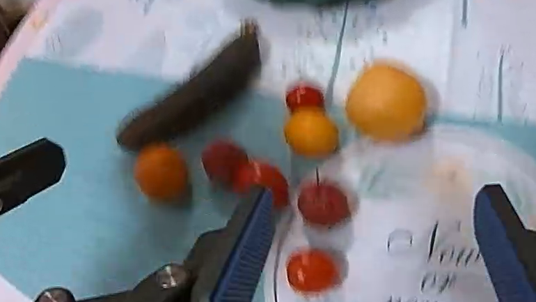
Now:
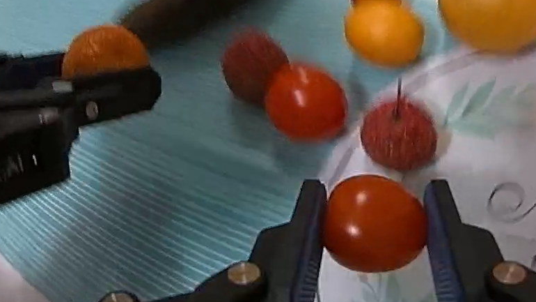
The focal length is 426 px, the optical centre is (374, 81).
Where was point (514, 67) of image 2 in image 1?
[406, 148]
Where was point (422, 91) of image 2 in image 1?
[339, 172]
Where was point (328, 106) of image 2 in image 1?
[275, 186]
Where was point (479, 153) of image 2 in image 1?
[381, 211]
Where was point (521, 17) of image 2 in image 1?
[399, 119]
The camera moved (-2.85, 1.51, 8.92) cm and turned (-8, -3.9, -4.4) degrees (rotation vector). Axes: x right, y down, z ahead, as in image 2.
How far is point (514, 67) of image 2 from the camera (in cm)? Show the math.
In image 1: (406, 148)
Lens distortion: too large to triangulate
Depth by eye: about 19.5 cm
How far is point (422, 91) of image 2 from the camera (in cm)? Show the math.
In image 1: (339, 172)
Lens distortion: small
Corrected for the turn = (339, 172) rotated by (8, 3.9, 4.4) degrees = (364, 109)
Disparity in x = 364 - 422 = -58 px
Pixels from centre = 364 - 374 = -10 px
Depth = (focal length * move right - pixels from centre * move ahead) / disparity = (426 * (-2.85) - (-10) * 8.92) / (-58) = (-1214.1 - (-89.2)) / (-58) = -1124.9 / (-58) = 19.4 cm
